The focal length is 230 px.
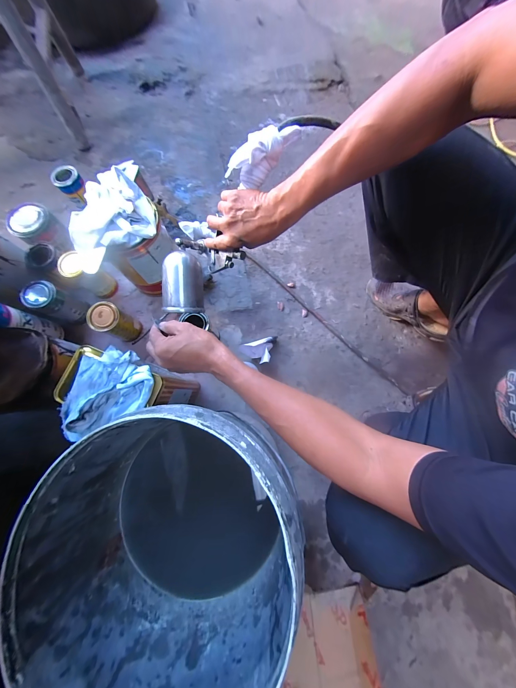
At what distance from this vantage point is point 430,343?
686 millimetres

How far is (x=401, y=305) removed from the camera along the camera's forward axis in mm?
643

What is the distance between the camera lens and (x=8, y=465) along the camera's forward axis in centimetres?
52.6

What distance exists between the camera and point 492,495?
6.85 inches

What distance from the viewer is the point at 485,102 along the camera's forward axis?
22.7cm

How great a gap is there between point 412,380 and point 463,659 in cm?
60.6

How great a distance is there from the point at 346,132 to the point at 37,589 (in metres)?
0.651

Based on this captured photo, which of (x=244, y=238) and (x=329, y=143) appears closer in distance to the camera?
(x=329, y=143)

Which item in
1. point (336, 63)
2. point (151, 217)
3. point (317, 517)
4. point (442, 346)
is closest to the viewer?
point (151, 217)

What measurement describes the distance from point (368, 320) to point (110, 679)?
0.791m

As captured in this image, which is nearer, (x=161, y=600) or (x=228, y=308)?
(x=161, y=600)

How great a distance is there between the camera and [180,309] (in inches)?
16.60

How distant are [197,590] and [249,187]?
0.663m

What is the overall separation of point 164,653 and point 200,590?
0.092 meters

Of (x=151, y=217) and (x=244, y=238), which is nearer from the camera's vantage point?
(x=244, y=238)

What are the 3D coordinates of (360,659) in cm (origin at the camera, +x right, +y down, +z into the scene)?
(15.1, 46.4, 34.0)

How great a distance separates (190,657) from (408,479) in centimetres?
34.6

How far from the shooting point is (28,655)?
23.4cm

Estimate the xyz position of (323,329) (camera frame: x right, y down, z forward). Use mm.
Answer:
(190, -41, 669)

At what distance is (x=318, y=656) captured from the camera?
13.00 inches

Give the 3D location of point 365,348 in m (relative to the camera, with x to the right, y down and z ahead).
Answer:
(0.311, 0.013, 0.672)

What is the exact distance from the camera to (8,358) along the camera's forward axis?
441 mm

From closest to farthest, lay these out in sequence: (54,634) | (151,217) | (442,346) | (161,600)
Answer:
(54,634)
(161,600)
(151,217)
(442,346)
